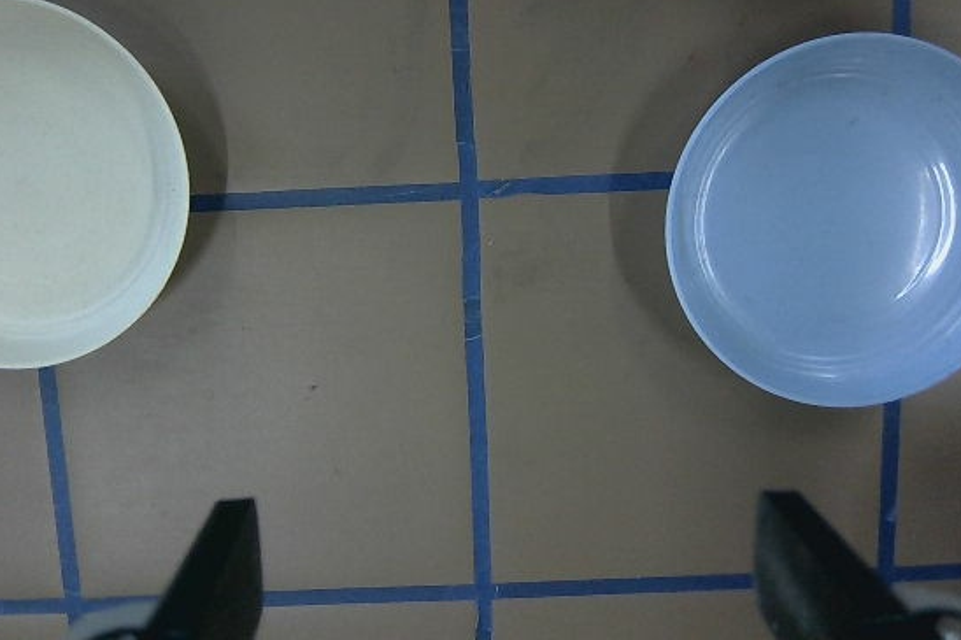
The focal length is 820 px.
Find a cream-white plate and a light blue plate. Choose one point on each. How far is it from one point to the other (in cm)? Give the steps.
Cream-white plate: at (16, 177), depth ≈ 45.2 cm
Light blue plate: at (835, 221), depth ≈ 45.2 cm
Gap across the image ≈ 45.5 cm
Depth gap = 45.2 − 45.2 = 0.0 cm
Straight-line distance = √(gap across the image² + depth gap²) = √(45.5² + 0.0²) = 45.5 cm
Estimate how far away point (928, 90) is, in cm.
43.5
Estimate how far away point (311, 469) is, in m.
0.48
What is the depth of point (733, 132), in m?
0.44
